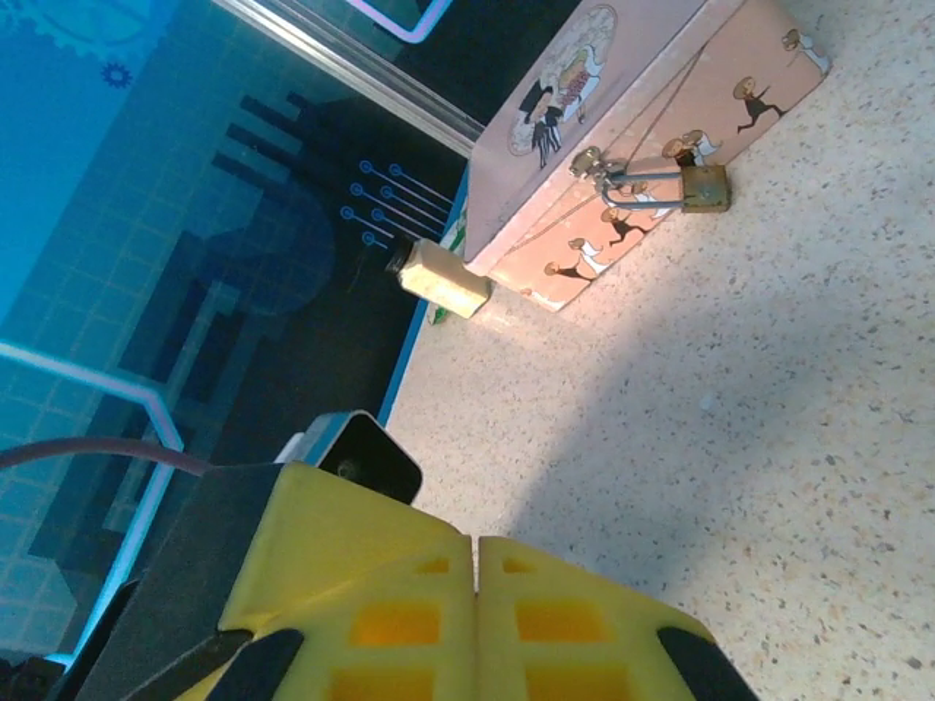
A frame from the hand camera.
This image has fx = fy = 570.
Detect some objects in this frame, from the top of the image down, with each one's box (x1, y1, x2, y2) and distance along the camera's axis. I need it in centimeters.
1. pink box: [465, 0, 830, 311], 31.5 cm
2. brass padlock: [570, 146, 730, 213], 33.6 cm
3. small cream bottle: [386, 240, 491, 318], 54.7 cm

